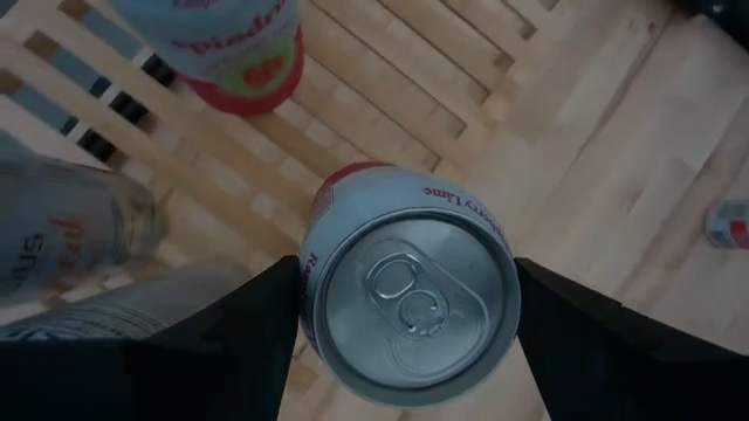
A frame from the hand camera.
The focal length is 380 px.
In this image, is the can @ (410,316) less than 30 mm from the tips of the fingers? Yes
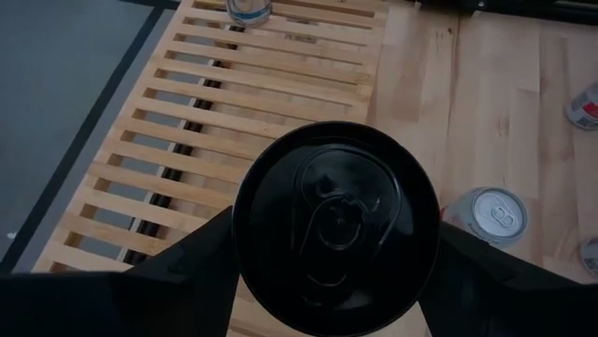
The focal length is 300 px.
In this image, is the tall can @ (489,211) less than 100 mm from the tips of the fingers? No
